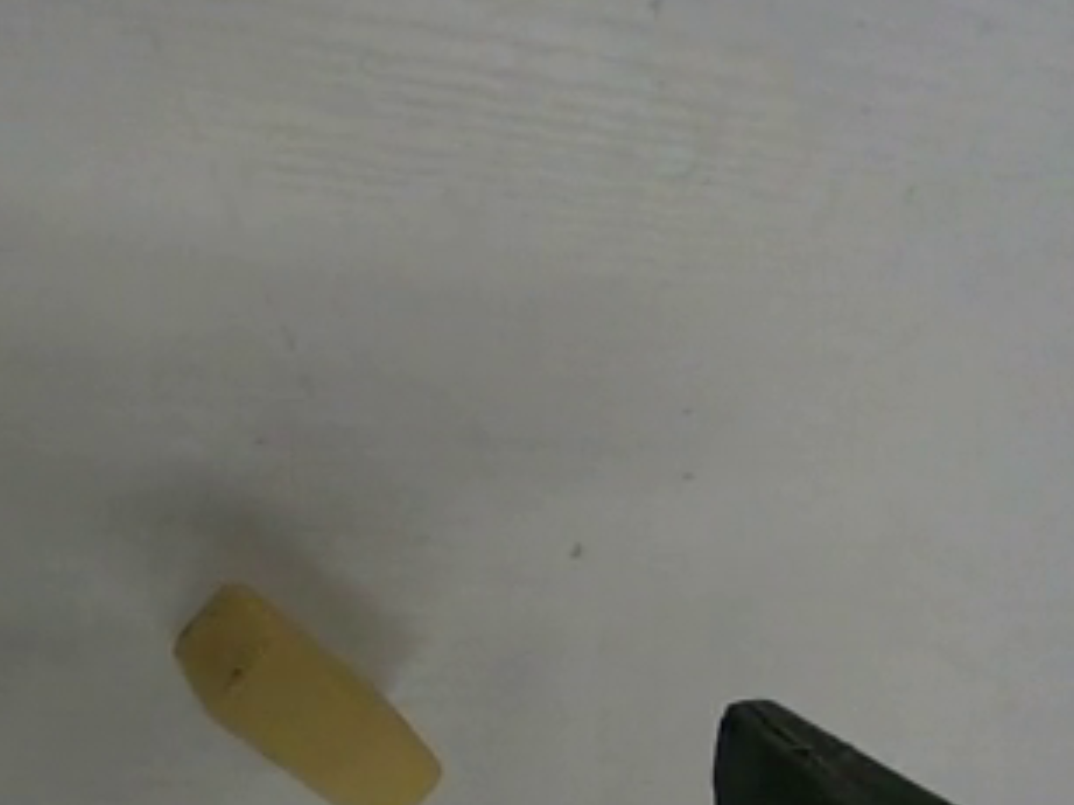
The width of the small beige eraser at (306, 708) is 15 millimeters.
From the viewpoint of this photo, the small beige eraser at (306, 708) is 167 millimeters away.
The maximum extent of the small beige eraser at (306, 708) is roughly 38 millimeters.
